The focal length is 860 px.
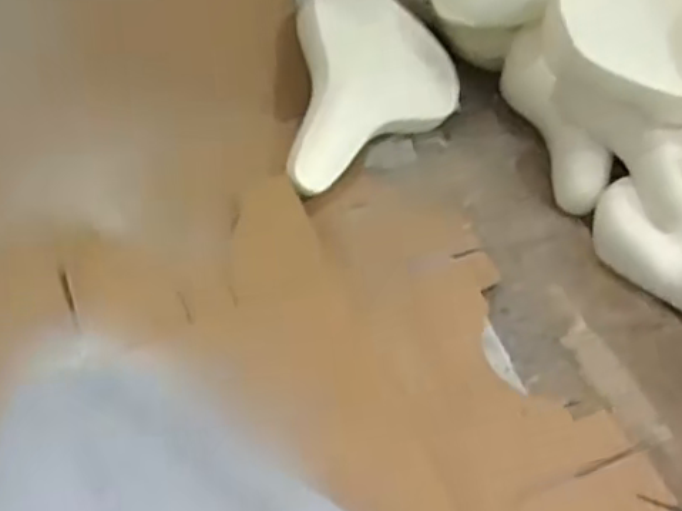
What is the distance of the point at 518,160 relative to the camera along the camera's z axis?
99.7 cm

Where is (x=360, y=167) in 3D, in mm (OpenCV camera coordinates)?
(21, -95, 931)

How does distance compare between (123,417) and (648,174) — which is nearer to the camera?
(123,417)

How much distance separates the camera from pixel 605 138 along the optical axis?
35.98 inches

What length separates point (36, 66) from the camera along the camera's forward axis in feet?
2.81

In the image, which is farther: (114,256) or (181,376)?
(114,256)

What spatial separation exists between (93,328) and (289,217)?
0.22 m

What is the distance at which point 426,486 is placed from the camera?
2.204ft

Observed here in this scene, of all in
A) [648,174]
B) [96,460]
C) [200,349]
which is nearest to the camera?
[96,460]

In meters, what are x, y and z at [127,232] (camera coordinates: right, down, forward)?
(-0.214, -0.023, 0.857)

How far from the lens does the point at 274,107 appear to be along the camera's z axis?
0.96 meters

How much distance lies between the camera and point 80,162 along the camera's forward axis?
87.2 centimetres

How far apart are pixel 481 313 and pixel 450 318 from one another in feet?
0.11

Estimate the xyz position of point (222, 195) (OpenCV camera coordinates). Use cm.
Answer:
(-12.2, -6.2, 88.7)

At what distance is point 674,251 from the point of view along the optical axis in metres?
0.86

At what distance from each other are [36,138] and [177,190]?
0.487 ft

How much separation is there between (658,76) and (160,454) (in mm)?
579

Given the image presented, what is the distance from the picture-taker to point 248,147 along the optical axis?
0.95 m

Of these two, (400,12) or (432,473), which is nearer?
(432,473)

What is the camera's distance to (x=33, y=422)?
70.4 centimetres

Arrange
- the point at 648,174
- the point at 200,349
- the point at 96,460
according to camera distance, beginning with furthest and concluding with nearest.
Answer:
1. the point at 648,174
2. the point at 200,349
3. the point at 96,460

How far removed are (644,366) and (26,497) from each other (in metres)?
0.56

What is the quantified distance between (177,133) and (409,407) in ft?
1.32
